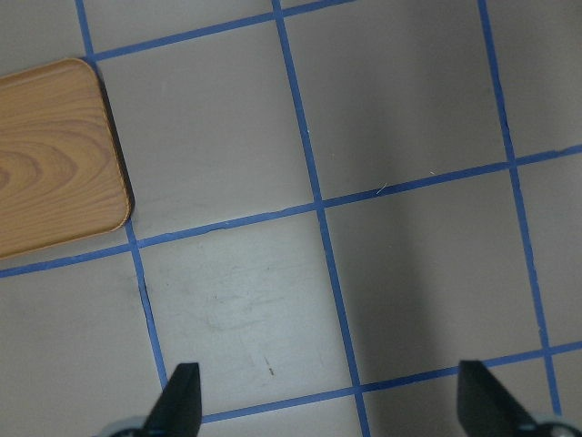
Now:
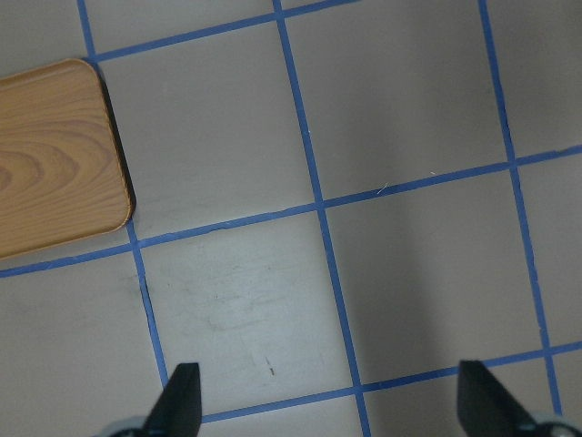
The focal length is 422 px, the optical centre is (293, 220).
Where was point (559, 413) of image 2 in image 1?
[559, 413]
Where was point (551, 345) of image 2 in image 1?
[551, 345]
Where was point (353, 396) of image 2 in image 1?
[352, 396]
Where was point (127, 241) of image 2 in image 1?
[126, 241]
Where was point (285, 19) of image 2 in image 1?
[284, 18]
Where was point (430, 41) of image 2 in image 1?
[430, 40]
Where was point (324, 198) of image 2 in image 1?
[323, 198]
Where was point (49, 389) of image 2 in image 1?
[48, 389]
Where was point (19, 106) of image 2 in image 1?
[17, 105]
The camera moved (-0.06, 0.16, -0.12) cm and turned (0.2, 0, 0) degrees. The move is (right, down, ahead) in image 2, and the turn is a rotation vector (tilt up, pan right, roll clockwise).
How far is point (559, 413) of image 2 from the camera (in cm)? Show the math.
Same point in image 1: (559, 413)
Lens distortion: small
With the camera's turn undone = (559, 413) rotated by (-0.2, 0, 0) degrees = (559, 415)
Parallax in y = 415 − 413 = 2 px, too small to triangulate
Estimated depth ≈ 52.8 cm
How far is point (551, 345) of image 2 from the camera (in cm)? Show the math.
Same point in image 1: (551, 345)
Lens distortion: small
With the camera's turn undone = (551, 345) rotated by (-0.2, 0, 0) degrees = (551, 347)
Parallax in y = 347 − 345 = 2 px, too small to triangulate
Estimated depth ≈ 52.5 cm
